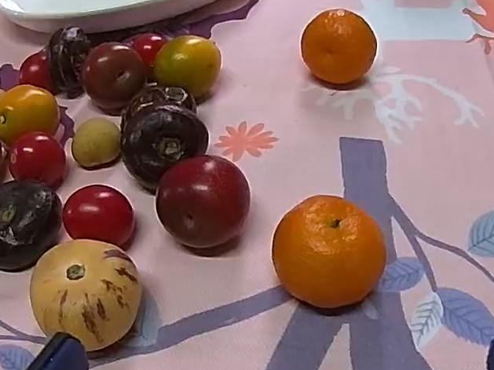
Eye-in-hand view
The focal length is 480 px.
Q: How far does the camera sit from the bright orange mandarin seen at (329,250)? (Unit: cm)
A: around 17.4 cm
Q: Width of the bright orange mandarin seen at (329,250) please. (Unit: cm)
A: around 4.4 cm
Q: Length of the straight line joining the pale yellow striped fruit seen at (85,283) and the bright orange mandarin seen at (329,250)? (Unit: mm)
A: around 90 mm
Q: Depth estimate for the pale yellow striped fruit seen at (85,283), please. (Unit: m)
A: around 0.163 m
